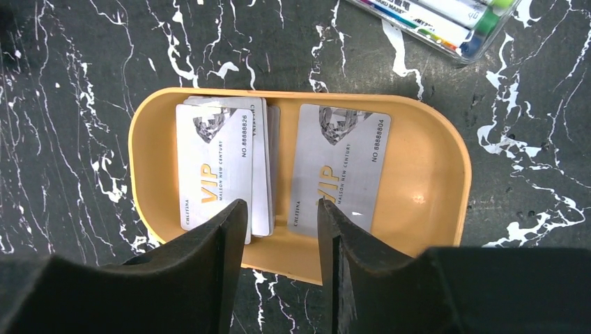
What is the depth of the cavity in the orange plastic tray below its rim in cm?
3.8 centimeters
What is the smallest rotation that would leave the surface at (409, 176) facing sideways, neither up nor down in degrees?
89 degrees
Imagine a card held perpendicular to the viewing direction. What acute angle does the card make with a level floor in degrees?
22 degrees
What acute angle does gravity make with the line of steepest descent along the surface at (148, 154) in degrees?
7 degrees
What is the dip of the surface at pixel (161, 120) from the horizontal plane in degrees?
81 degrees
